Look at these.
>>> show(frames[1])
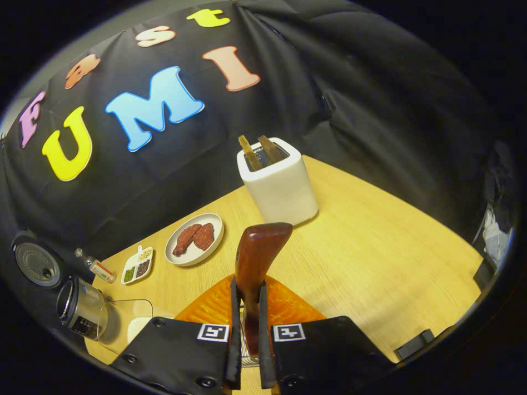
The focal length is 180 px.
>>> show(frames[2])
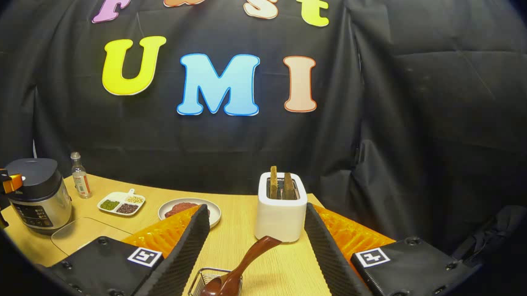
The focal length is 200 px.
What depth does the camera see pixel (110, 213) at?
19 inches
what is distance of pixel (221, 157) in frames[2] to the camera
35 inches
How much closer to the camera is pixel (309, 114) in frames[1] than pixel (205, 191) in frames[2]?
7 inches
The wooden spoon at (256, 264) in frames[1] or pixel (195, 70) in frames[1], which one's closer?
The wooden spoon at (256, 264) in frames[1]
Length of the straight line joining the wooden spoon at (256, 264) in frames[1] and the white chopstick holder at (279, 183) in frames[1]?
9 inches
